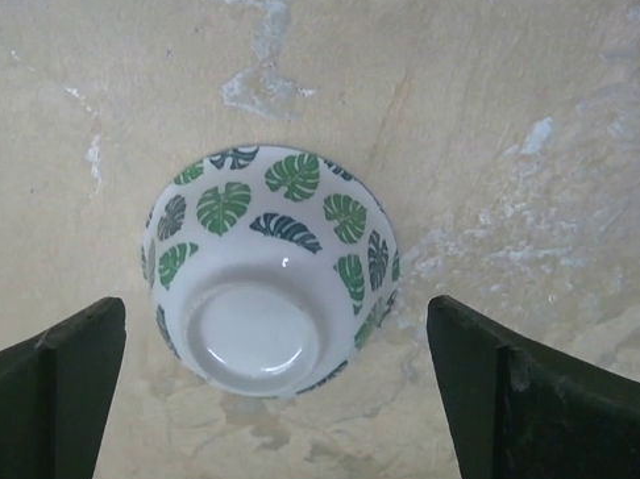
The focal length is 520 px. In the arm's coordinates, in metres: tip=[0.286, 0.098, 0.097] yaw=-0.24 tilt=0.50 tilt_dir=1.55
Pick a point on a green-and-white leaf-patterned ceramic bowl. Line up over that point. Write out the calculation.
Green-and-white leaf-patterned ceramic bowl: pixel (271, 253)
Spot straight below the gripper: (289, 250)
Error right in the image ≈ -0.006 m
Error up in the image ≈ 0.000 m
Image right, in the arm's axes = (cos(yaw), sin(yaw)) = (cos(-0.24), sin(-0.24)) = (0.971, -0.238)
Image up, in the arm's axes = (-sin(yaw), cos(yaw)) = (0.238, 0.971)
Move = error right × image right + error up × image up = -0.006 × (0.971, -0.238) + 0.000 × (0.238, 0.971) = (-0.006, 0.001) m
Target = tip + move = (0.286, 0.098) + (-0.006, 0.001) = (0.280, 0.099) m
Distance to move = √((-0.006)² + 0.001²) = 0.006 m
Lined up to begin with (within 0.02 m)? 0.006 < 0.02, so yes
